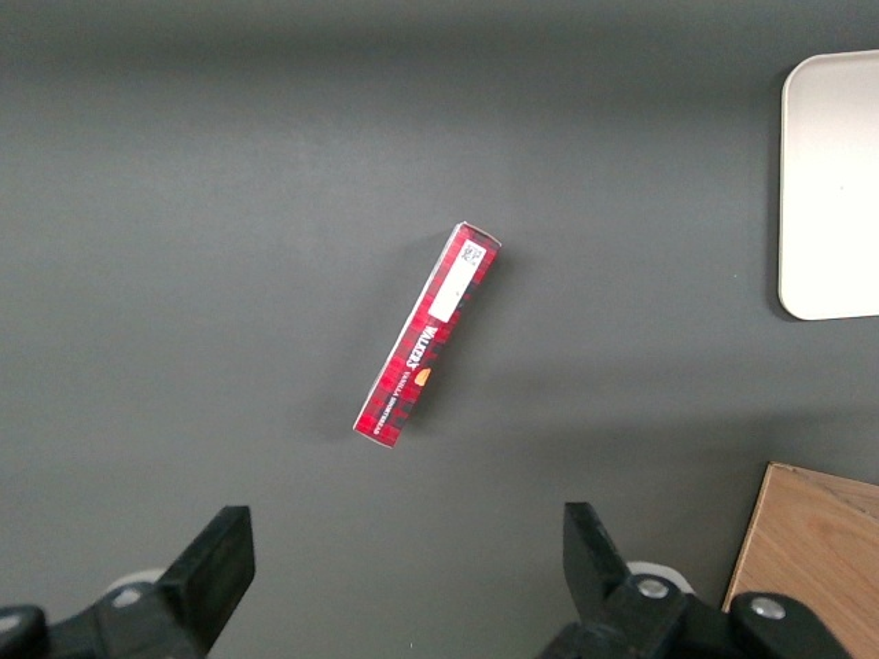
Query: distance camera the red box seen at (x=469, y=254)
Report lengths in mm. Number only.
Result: 465
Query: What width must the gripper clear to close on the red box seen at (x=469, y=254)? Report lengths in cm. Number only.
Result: 4.0
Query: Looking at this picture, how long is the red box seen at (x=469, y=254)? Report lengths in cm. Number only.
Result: 21.5
